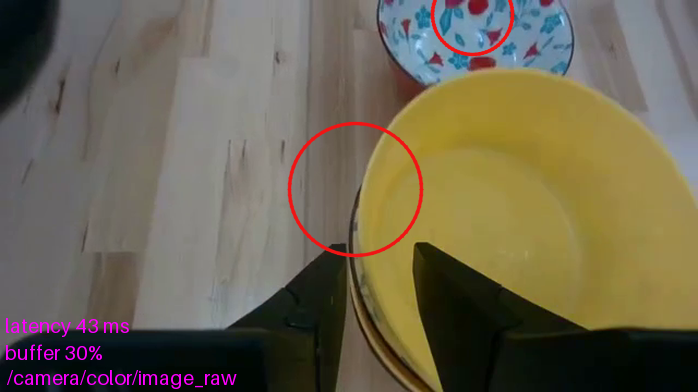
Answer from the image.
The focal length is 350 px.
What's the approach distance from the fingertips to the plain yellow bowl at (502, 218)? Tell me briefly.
4.4 cm.
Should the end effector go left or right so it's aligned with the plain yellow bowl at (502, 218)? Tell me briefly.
Right.
